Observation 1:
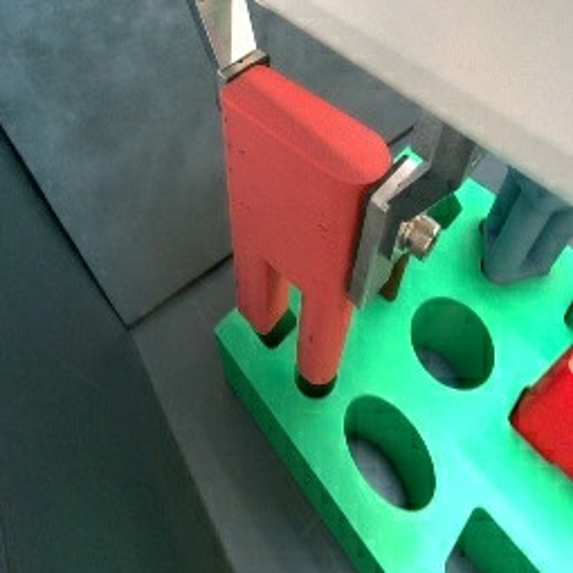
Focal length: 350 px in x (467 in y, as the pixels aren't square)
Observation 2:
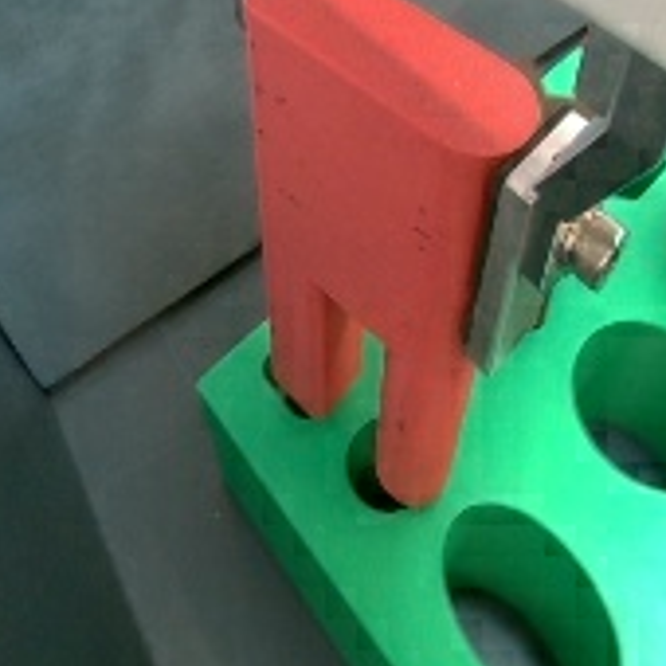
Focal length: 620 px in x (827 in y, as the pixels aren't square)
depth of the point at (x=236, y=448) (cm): 20.8
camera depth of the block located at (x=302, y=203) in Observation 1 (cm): 12.8
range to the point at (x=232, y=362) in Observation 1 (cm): 23.3
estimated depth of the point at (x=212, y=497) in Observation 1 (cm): 23.2
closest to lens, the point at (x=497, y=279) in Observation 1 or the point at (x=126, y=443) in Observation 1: point at (x=126, y=443) in Observation 1
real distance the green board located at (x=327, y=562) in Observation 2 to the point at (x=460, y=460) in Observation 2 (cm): 4.9
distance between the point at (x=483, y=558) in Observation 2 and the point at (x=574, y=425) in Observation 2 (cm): 4.6
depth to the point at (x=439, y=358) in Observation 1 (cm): 27.9
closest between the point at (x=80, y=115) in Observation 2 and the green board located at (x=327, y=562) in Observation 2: green board located at (x=327, y=562) in Observation 2
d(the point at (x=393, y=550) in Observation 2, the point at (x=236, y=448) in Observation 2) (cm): 5.9
